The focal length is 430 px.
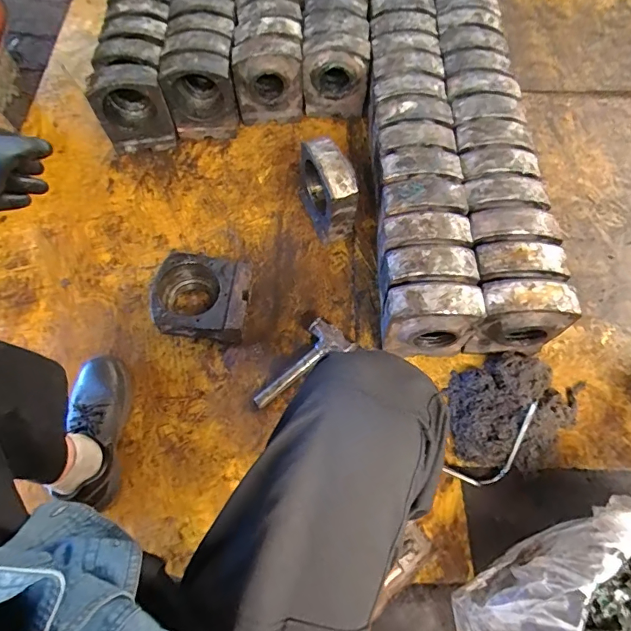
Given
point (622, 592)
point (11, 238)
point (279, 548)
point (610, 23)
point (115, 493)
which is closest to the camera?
point (279, 548)

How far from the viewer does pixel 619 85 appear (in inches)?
46.49

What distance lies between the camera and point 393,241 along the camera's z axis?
0.790 m

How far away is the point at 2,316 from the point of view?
34.46 inches

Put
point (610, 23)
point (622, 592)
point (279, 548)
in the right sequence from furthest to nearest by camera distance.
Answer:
1. point (610, 23)
2. point (622, 592)
3. point (279, 548)

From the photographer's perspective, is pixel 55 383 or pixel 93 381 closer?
pixel 55 383

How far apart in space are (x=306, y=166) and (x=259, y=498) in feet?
2.341

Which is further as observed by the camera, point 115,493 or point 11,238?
point 11,238

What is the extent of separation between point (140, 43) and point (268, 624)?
947 millimetres

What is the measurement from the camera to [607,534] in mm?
581

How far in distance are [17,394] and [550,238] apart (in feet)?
2.870

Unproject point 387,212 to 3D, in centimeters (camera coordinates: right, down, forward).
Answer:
(13.7, -19.6, 82.0)

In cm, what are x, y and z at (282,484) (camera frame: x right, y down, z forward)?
(-2.6, 13.0, 33.3)

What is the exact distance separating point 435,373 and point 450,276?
0.219 metres

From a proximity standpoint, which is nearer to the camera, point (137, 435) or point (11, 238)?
point (137, 435)

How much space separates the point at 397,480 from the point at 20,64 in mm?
1143

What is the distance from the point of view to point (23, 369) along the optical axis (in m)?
0.596

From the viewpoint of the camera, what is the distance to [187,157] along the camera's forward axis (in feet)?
3.334

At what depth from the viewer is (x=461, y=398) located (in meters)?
0.822

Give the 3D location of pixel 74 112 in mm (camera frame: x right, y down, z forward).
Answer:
(-552, -465, 991)

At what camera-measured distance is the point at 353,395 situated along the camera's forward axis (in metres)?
0.338

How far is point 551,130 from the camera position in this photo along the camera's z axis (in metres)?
1.121

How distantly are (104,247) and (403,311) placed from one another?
65.8 cm
